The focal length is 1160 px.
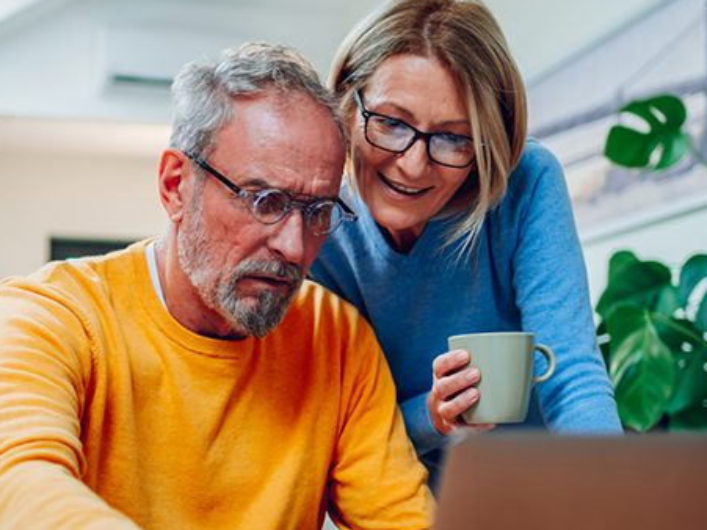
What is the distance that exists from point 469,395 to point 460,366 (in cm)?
3

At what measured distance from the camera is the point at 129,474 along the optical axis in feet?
4.03

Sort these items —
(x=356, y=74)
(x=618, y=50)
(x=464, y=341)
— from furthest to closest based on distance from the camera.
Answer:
1. (x=618, y=50)
2. (x=356, y=74)
3. (x=464, y=341)

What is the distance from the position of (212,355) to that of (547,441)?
744mm

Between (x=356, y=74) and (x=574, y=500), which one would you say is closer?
(x=574, y=500)

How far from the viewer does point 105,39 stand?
271 inches

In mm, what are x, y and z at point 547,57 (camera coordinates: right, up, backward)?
(742, 793, -4449)

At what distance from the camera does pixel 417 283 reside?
62.5 inches

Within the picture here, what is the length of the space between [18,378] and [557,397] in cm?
63

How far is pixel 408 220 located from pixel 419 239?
0.44ft

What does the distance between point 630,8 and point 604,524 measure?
3355mm

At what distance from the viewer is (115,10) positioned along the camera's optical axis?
23.0 ft

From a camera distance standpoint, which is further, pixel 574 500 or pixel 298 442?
pixel 298 442

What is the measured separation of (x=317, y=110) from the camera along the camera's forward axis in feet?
4.14

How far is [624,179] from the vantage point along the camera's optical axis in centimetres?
379

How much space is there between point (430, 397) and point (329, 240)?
15.5 inches

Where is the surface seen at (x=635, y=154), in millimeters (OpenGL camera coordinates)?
(653, 256, -2704)

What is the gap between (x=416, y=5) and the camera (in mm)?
1433

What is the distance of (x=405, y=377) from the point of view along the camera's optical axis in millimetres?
1622

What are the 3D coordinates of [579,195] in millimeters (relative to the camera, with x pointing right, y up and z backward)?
(805, 249, -4160)

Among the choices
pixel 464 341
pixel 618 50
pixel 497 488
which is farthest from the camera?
pixel 618 50

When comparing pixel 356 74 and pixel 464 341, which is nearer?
pixel 464 341

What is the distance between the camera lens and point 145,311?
4.28ft
